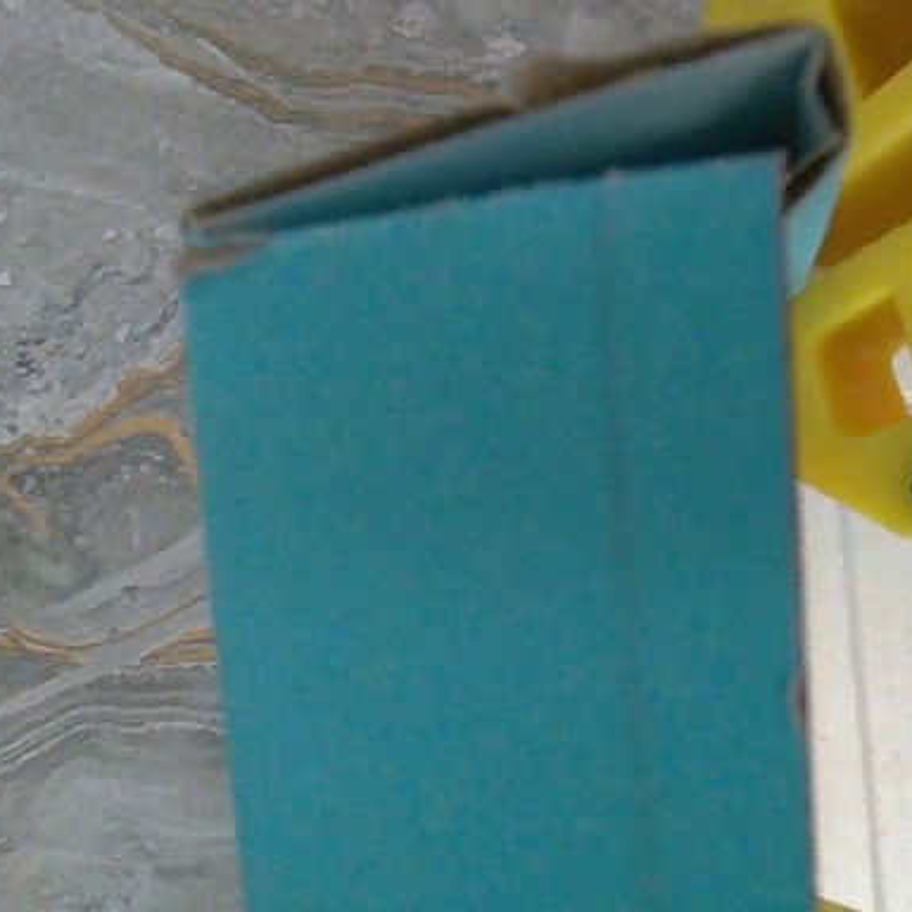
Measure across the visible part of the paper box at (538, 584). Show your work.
Actual span ≈ 2.5 cm
Edges: (214, 584), (796, 584)
Apparent span = 796 - 214 = 582 px
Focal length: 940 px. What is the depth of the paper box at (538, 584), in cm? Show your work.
Depth = focal length × actual span / apparent span = 940 × 2.5 / 582 = 4.0 cm
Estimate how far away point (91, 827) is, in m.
0.150
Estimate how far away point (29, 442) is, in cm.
14.5
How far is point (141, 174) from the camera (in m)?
0.147
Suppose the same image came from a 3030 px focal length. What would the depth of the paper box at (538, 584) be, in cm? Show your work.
Depth = focal length × actual span / apparent span = 3030 × 2.5 / 582 = 13.0 cm
